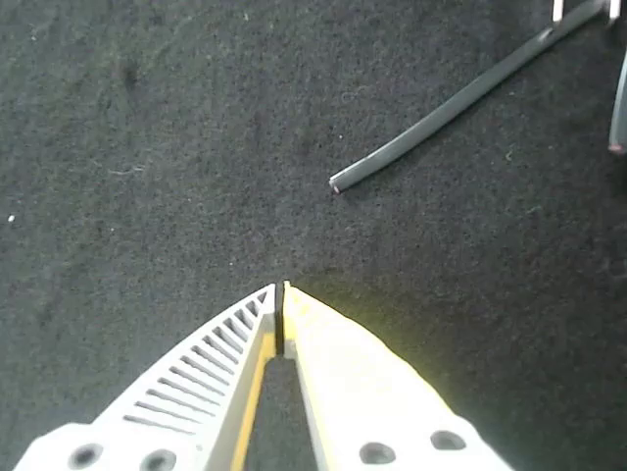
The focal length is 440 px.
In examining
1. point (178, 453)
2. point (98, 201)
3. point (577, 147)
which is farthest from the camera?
point (98, 201)

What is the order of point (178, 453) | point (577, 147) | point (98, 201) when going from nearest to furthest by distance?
1. point (178, 453)
2. point (577, 147)
3. point (98, 201)

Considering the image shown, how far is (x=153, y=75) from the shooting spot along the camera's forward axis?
14.2cm

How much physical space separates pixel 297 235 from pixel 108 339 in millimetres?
69

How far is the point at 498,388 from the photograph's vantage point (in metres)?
0.12

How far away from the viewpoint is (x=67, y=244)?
0.478 ft

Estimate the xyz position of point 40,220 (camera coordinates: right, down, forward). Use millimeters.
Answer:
(-87, -3, 148)

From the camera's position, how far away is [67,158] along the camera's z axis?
0.484 feet

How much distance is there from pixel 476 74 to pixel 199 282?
0.10 meters

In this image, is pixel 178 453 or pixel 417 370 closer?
pixel 178 453

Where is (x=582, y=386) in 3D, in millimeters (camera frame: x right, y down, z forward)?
(69, 39, 111)

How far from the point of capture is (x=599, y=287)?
11.2 centimetres

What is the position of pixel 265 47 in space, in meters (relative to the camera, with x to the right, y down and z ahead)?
(-0.012, -0.055, 0.134)

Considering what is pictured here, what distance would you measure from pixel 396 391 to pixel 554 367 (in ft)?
0.18

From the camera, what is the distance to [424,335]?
12.0 centimetres

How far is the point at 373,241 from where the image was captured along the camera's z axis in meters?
0.12

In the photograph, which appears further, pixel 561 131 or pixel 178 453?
pixel 561 131

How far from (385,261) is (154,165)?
0.08 m

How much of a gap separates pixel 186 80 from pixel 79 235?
0.06 metres

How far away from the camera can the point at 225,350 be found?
0.10 metres

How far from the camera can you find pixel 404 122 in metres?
0.12

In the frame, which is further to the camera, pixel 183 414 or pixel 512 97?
pixel 512 97

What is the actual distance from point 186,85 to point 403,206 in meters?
0.08
